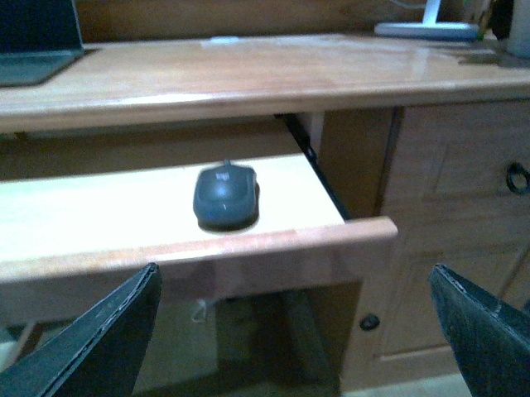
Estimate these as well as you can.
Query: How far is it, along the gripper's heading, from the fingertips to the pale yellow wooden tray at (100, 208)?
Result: 7.8 in
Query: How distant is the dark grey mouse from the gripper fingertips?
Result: 7.2 in
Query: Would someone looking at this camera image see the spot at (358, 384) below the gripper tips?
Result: yes
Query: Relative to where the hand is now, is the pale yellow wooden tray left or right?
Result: left
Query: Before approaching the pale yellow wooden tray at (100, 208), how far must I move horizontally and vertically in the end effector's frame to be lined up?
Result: left by 6.7 in, then down by 3.7 in
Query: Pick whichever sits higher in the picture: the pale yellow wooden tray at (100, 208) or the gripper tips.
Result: the pale yellow wooden tray at (100, 208)
